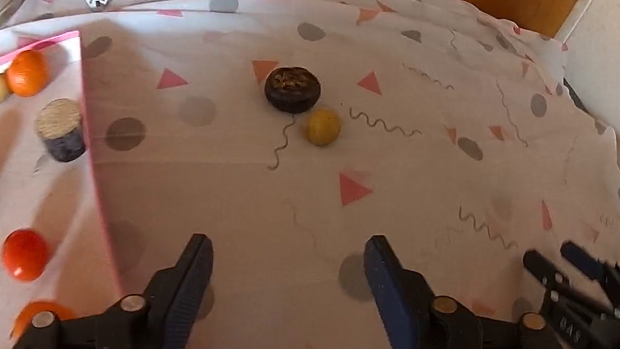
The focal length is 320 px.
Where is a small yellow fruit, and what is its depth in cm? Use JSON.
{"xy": [324, 127], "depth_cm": 23.3}
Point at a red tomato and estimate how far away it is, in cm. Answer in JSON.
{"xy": [24, 255], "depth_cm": 12.3}
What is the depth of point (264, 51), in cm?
29.5
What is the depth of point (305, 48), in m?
0.31
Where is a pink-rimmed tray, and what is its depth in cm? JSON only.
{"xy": [66, 197], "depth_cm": 16.8}
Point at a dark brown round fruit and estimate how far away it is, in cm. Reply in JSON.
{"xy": [291, 89], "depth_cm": 24.5}
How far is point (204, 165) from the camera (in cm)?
20.9
